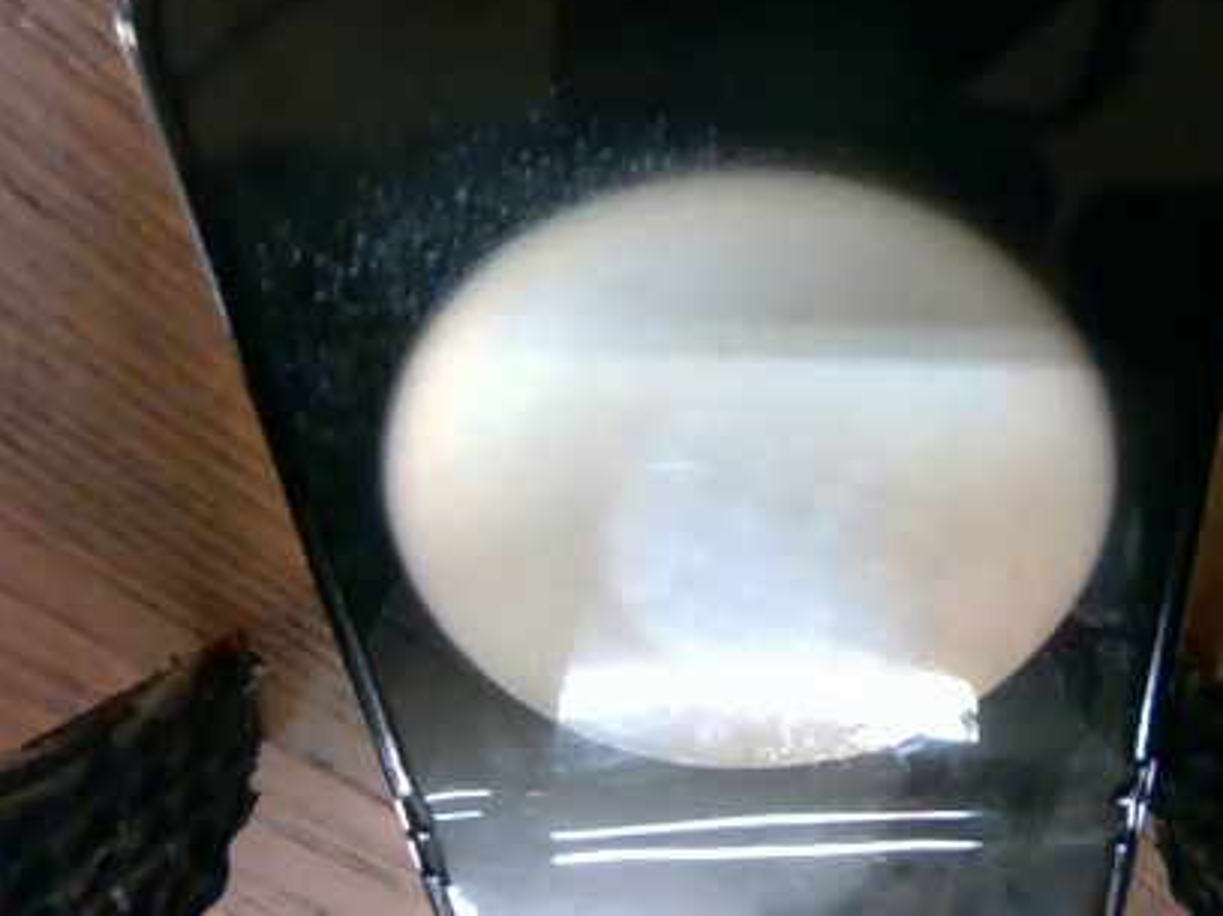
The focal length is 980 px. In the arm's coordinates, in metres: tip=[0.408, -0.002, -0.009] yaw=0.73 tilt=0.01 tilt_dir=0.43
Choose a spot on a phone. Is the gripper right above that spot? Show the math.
Phone: at (969, 19)
Where the gripper would land: (710, 721)
Offset right in the image ≈ 0.016 m
Offset up in the image ≈ 0.066 m
Image right, in the arm's axes = (cos(yaw), sin(yaw)) = (cos(0.73), sin(0.73)) = (0.745, 0.667)
Image up, in the arm's axes = (-sin(yaw), cos(yaw)) = (-0.667, 0.745)
Move = offset right × image right + offset up × image up = 0.016 × (0.745, 0.667) + 0.066 × (-0.667, 0.745) = (-0.032, 0.060) m
Target = tip + move = (0.408, -0.002) + (-0.032, 0.060) = (0.376, 0.058) m
Length of the move = √((-0.032)² + 0.060²) = 0.068 m
Lined up (within 0.02 m)? 0.068 ≥ 0.02, so no
